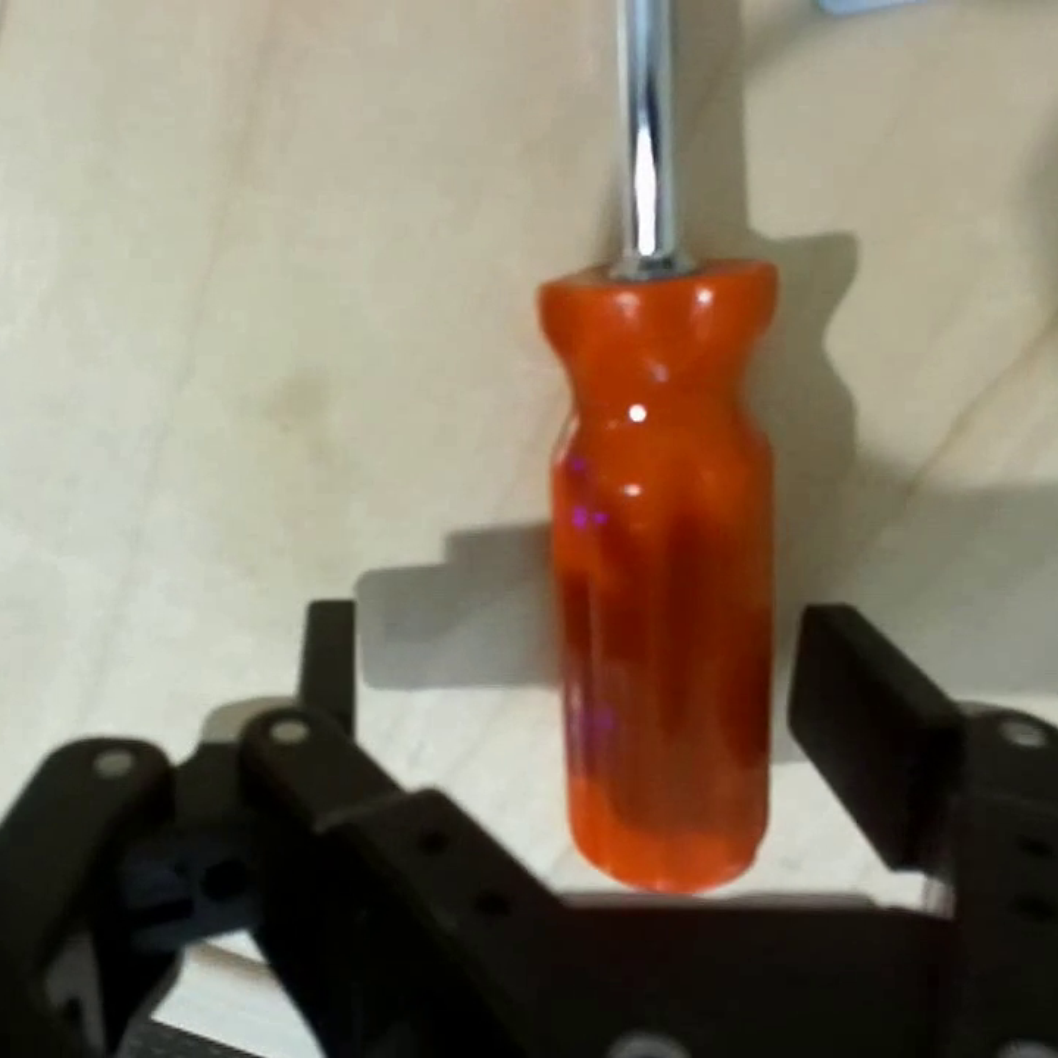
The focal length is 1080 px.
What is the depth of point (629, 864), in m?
0.151
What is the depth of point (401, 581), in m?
0.167
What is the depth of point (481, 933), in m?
0.083
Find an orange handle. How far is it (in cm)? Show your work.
Pixel: (666, 617)
Edge pixels: (559, 446), (768, 447)
Size in the image = √((768 − 559)² + (447 − 446)²) = 209 px
Physical size ≈ 2.6 cm
Depth = focal length × physical size / size in the image = 1080 × 2.6 / 209 = 13.4 cm
